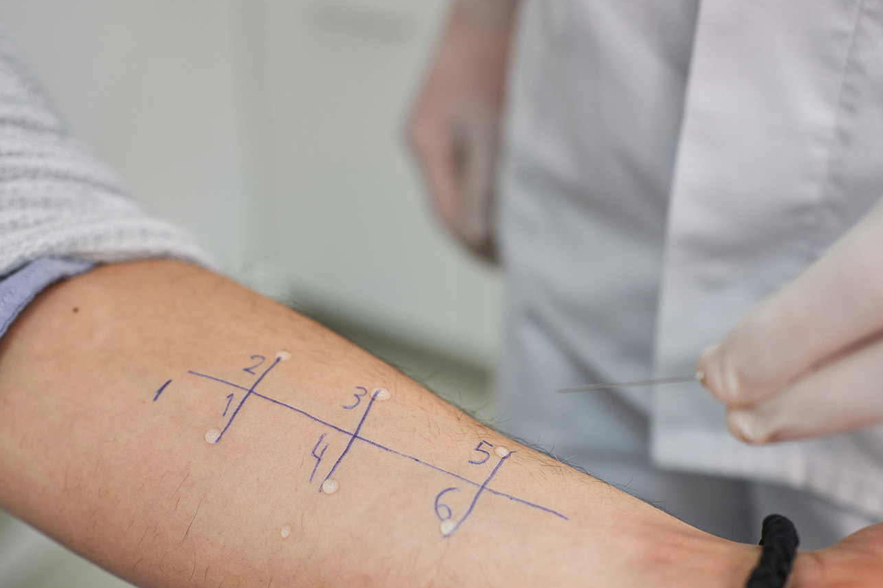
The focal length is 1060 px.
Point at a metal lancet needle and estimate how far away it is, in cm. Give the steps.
Location: (633, 384)
Edge pixels: (556, 391), (701, 376)
Size in pixels = √((701 - 556)² + (391 - 376)²) = 146 px
True size ≈ 4.3 cm
Depth = focal length × true size / size in pixels = 1060 × 4.3 / 146 = 31.2 cm
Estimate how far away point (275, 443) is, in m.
0.247
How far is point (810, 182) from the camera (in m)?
0.297
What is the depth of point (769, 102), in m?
0.298
